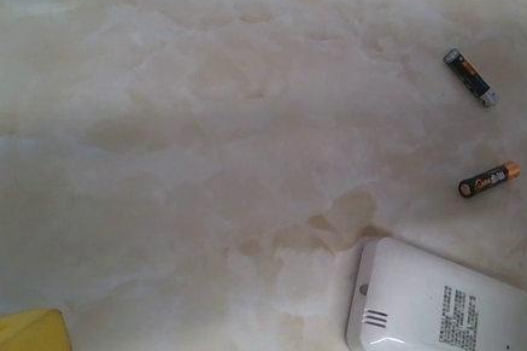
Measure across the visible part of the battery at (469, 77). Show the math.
Actual size ≈ 4.4 cm
Edges: (447, 52), (493, 104)
Size in pixels = sqrt((493 - 447)^2 + (104 - 52)^2) = 69 px
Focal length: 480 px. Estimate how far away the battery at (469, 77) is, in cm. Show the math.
Depth = focal length * actual size / size in pixels = 480 * 4.4 / 69 = 30.6 cm
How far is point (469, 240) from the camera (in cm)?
25.9
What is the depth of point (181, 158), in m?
0.210
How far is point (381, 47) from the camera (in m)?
0.282
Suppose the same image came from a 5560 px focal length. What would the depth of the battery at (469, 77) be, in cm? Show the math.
Depth = focal length * actual size / size in pixels = 5560 * 4.4 / 69 = 354.6 cm
